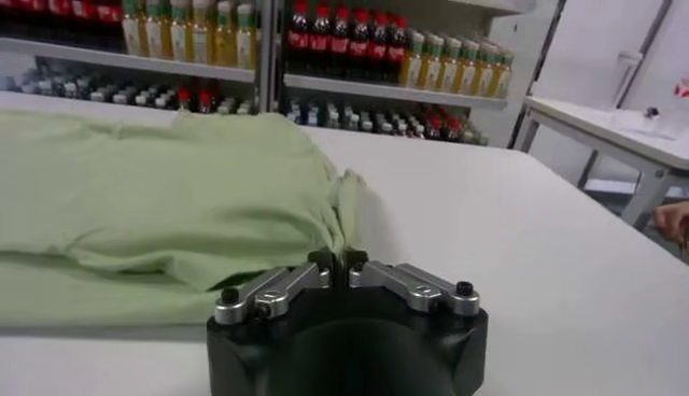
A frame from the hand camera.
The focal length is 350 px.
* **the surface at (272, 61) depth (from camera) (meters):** 1.16
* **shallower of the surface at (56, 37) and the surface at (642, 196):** surface at (642, 196)
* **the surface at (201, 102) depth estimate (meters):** 1.28
